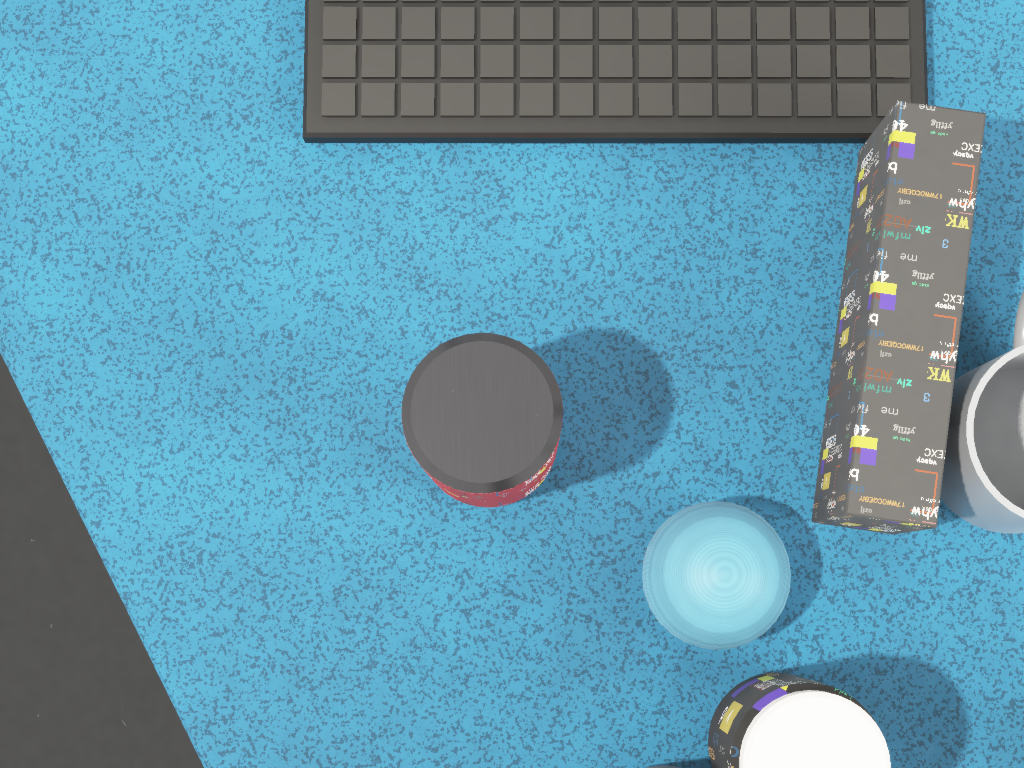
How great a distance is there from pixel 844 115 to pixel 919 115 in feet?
0.244

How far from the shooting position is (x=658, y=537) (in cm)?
74.7

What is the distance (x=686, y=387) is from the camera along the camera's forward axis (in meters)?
0.800

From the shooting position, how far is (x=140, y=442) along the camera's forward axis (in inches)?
31.45

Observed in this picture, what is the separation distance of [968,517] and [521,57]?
303 millimetres

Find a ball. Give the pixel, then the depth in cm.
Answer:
[716, 575], 72.3 cm

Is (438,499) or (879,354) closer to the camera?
(879,354)

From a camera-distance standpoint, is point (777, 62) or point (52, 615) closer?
point (777, 62)

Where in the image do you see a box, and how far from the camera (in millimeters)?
[899,321], 716 millimeters

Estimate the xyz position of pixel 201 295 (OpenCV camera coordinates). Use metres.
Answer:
(-0.150, -0.043, 0.807)

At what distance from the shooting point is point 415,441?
2.217ft

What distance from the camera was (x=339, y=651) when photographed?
30.95 inches

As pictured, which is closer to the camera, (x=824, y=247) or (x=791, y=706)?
(x=791, y=706)

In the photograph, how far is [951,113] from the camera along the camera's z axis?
72.7cm

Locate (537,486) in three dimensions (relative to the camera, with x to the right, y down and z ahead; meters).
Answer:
(0.012, 0.048, 0.784)

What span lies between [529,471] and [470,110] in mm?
210

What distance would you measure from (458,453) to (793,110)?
0.844 ft

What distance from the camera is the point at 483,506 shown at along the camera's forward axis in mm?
782

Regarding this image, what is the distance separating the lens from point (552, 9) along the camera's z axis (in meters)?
0.806
